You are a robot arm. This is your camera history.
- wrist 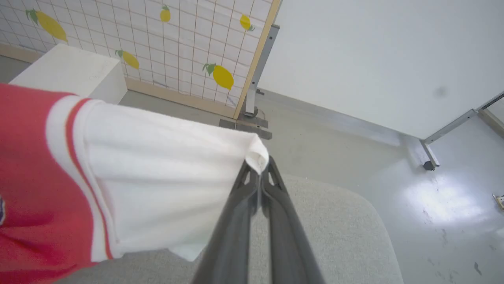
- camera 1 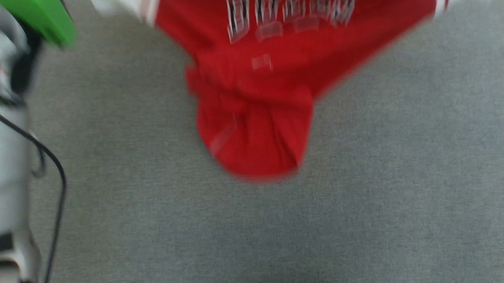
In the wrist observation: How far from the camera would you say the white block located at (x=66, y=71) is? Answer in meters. approx. 0.599 m
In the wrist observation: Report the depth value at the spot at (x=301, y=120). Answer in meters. approx. 1.049 m
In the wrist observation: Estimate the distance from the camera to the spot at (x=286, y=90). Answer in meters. approx. 0.968 m
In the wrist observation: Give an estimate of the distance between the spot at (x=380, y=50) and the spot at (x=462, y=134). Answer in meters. approx. 1.589 m
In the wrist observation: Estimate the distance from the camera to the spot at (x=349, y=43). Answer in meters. approx. 0.758 m
